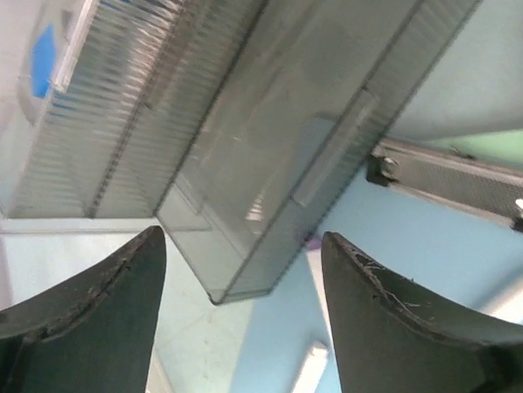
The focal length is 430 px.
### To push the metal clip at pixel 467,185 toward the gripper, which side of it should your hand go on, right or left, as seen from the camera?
Right

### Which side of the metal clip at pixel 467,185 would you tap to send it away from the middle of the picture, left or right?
Left

